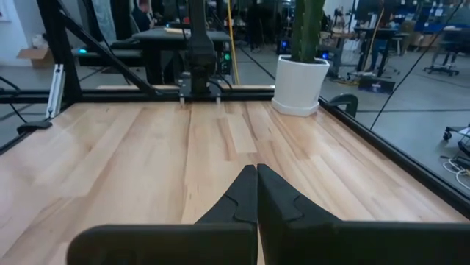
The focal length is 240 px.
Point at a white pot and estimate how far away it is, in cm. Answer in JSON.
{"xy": [299, 76], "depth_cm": 59.1}
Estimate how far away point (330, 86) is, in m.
4.332
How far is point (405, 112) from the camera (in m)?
3.210
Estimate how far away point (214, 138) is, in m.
0.514
